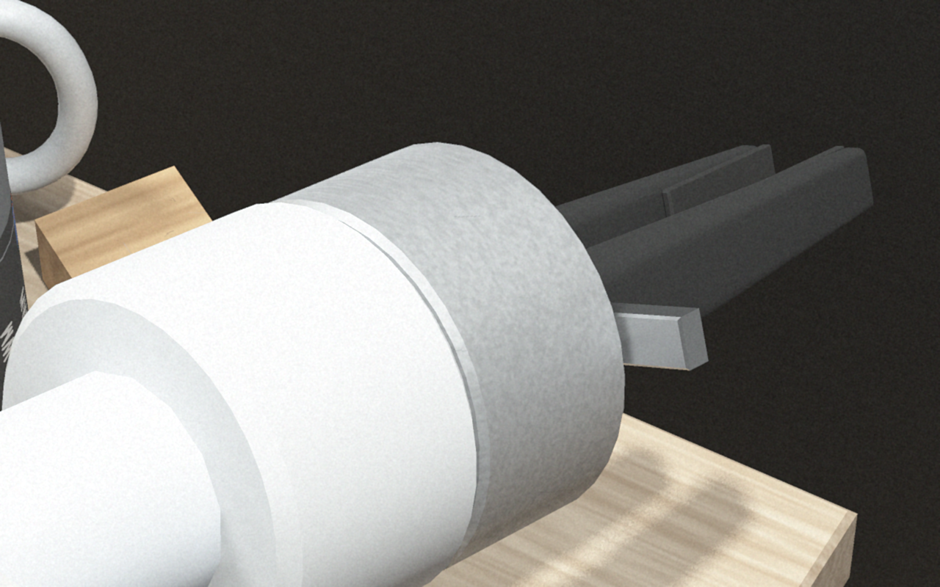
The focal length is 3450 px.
The 3D distance between the spot at pixel [172, 95] and the spot at pixel [46, 240] comes to 60.4 cm.
The distance of the spot at pixel [539, 396] from the spot at pixel [103, 17] is about 91.2 cm.
The spot at pixel [121, 243] appears at a camera distance of 89.2 cm.
Depth comparison of the spot at pixel [13, 335] and the spot at pixel [539, 396]: the farther is the spot at pixel [13, 335].
